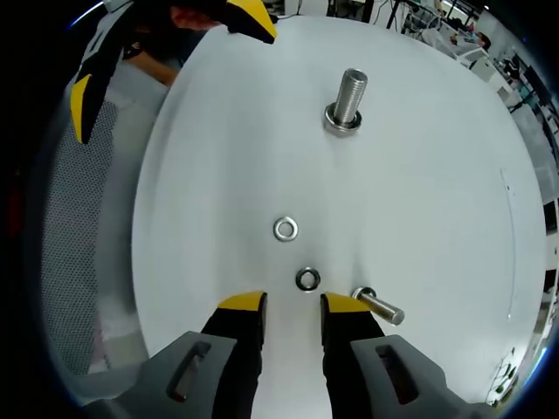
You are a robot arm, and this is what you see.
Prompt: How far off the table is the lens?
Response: The camera is 14.4 centimetres above the table.

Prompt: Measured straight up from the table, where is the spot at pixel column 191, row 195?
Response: The spot at pixel column 191, row 195 is 0.0 centimetres above the table.

